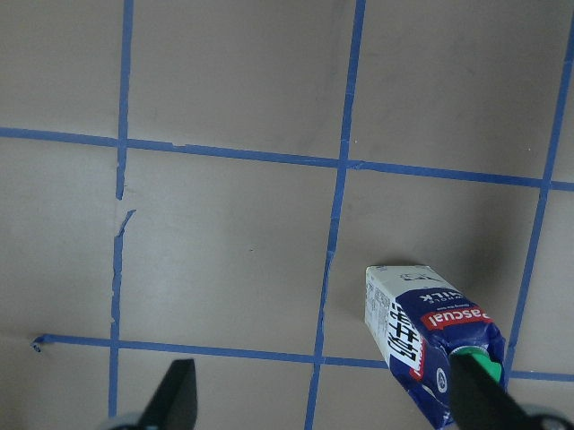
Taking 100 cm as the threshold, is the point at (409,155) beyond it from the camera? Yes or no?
No.
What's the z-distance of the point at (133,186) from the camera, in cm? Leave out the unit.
46.5
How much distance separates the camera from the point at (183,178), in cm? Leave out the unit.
46.5
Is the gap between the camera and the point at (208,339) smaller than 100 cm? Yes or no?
Yes.
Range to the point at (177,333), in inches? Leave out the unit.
19.5
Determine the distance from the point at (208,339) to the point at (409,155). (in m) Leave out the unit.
0.318
